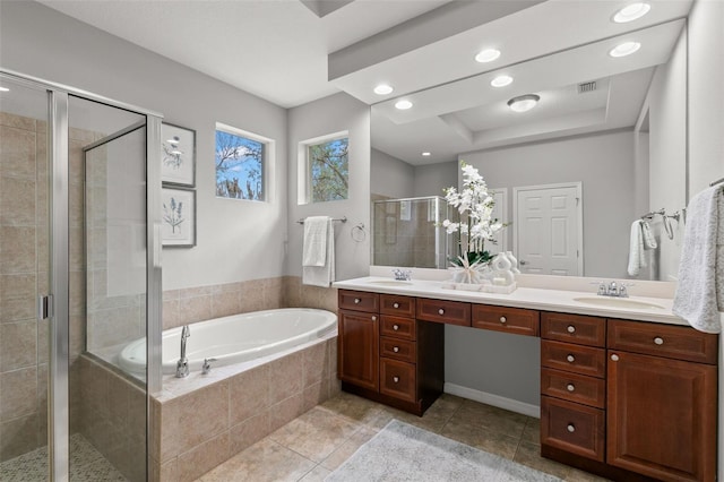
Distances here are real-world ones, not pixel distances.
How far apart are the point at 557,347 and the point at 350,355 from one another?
4.64 feet

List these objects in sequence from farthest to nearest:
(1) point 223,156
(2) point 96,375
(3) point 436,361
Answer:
(1) point 223,156 → (3) point 436,361 → (2) point 96,375

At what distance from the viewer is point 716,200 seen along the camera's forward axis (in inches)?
45.6

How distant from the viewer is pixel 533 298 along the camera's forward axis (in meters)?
1.92

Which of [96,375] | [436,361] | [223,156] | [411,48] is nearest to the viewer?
[96,375]

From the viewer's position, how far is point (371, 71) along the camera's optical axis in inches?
91.6

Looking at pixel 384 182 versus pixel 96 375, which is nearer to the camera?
pixel 96 375

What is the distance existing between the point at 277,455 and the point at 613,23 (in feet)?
9.76

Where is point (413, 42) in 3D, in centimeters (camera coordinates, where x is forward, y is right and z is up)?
(206, 32, 122)

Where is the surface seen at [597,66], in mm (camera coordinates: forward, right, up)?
(2039, 1433, 1062)

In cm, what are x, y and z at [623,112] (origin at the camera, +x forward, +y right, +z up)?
(202, 158, 77)

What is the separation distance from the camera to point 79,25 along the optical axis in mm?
2160

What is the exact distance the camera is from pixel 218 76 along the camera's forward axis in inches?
114

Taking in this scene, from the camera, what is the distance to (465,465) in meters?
1.82

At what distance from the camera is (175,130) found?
104 inches

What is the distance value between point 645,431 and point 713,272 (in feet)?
2.82

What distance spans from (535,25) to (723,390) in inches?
74.8

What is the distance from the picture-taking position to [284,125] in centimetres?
359

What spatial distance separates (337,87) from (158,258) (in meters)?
1.98

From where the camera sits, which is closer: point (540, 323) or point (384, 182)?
point (540, 323)

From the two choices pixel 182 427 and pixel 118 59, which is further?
pixel 118 59

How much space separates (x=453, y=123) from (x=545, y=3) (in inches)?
38.0

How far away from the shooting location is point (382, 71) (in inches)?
91.4
